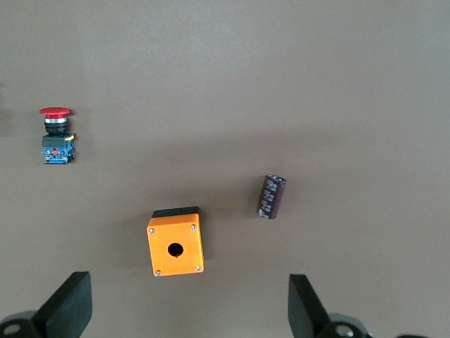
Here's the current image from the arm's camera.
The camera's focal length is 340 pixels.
In end-effector coordinates, the vertical delta from the gripper's pointing axis to the red cap at pixel x=55, y=112 is 8.9 cm up.
Along where the gripper points, the separation between its tips and the red cap at pixel x=55, y=112 is 30.7 cm.
The lateral shift required before the jaws line up with the orange box at pixel x=173, y=228 is 4.5 cm left.
The axial distance from the jaws to the orange box at pixel x=173, y=228 is 29.9 cm.
Relative to the end effector, the red cap at pixel x=55, y=112 falls on the left.
